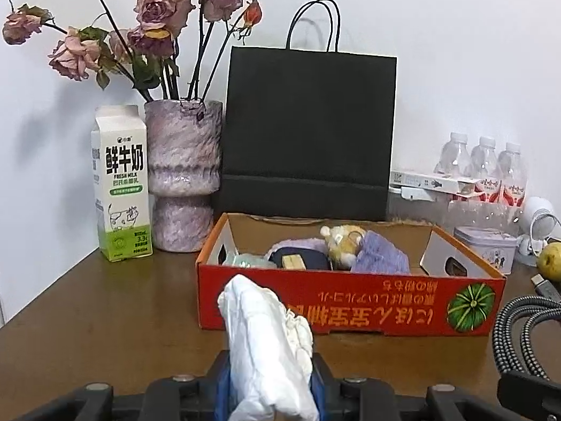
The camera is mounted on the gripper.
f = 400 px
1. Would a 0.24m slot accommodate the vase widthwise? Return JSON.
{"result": true}
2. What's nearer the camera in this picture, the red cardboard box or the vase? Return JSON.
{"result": "red cardboard box"}
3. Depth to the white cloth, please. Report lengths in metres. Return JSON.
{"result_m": 0.12}
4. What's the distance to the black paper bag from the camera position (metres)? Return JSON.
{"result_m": 0.57}
